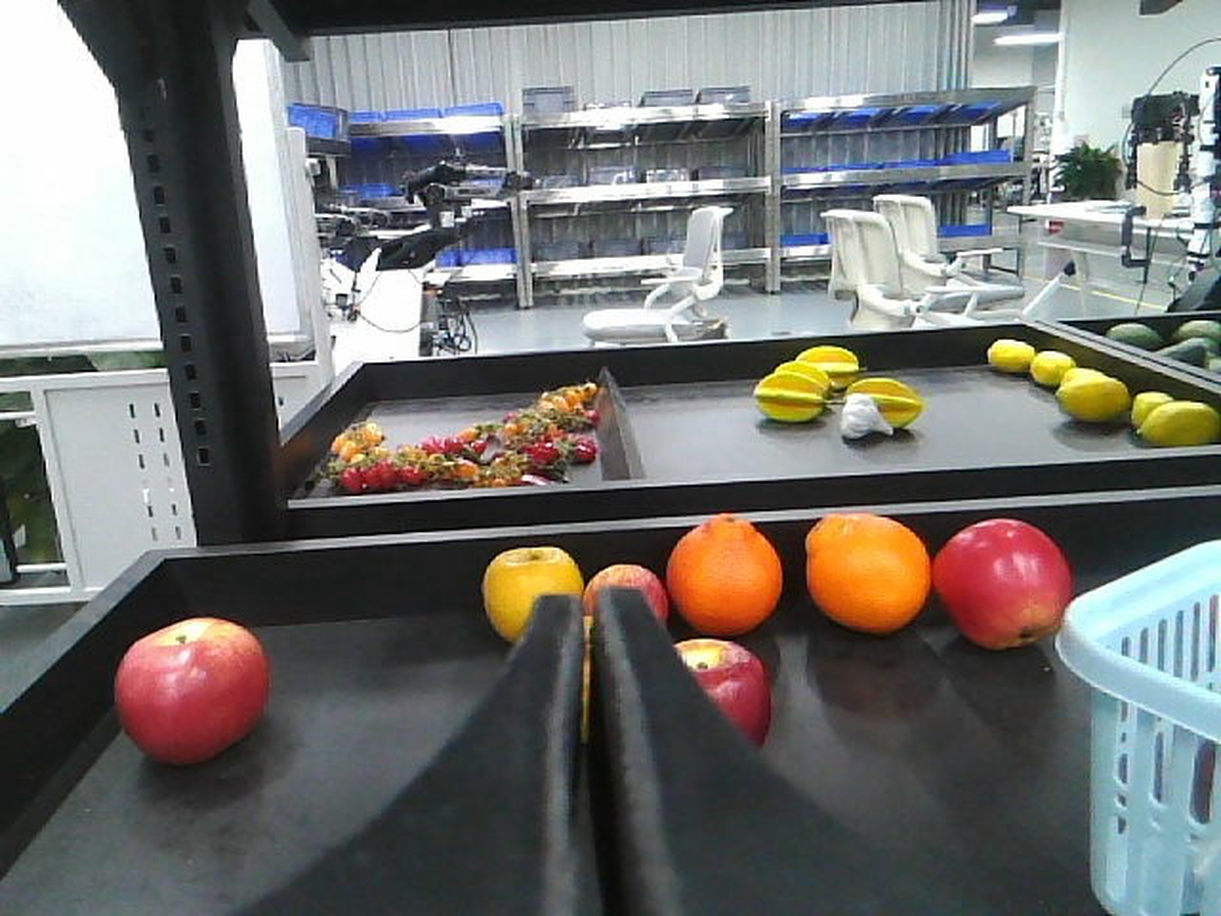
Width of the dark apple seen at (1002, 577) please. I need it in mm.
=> Just about 90 millimetres.
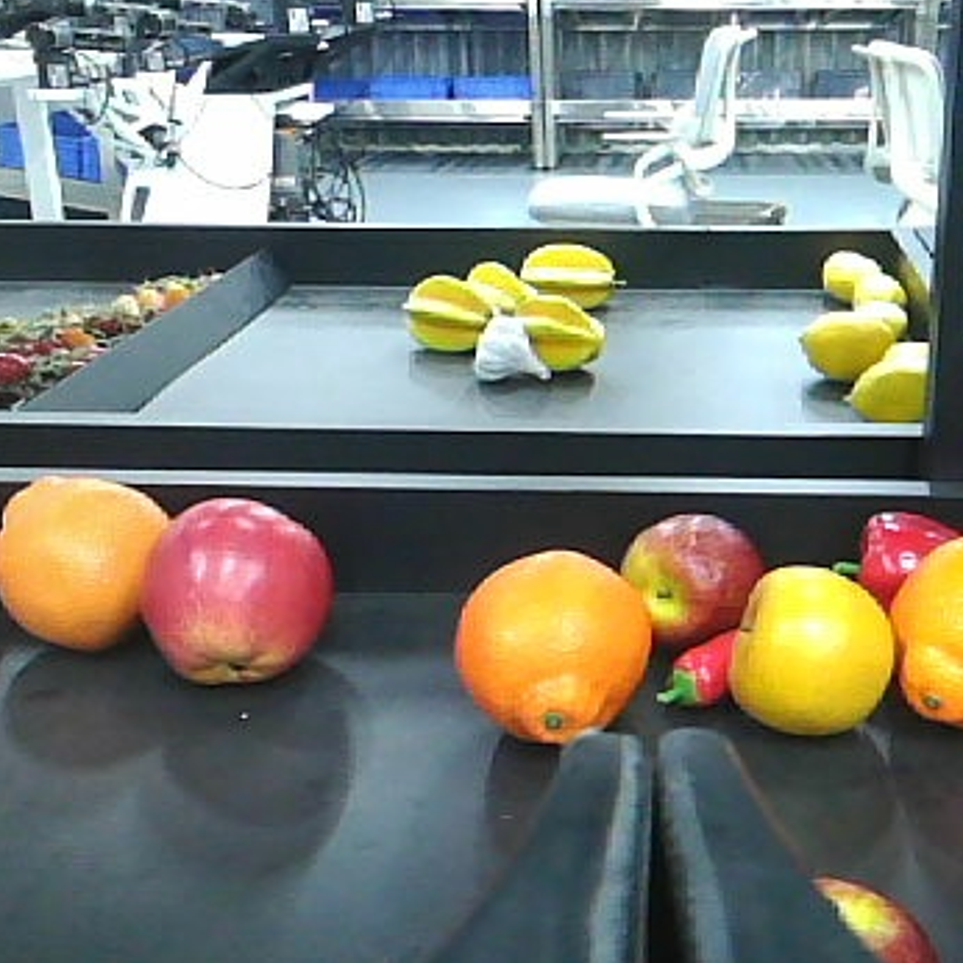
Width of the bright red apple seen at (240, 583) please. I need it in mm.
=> Just about 92 millimetres.
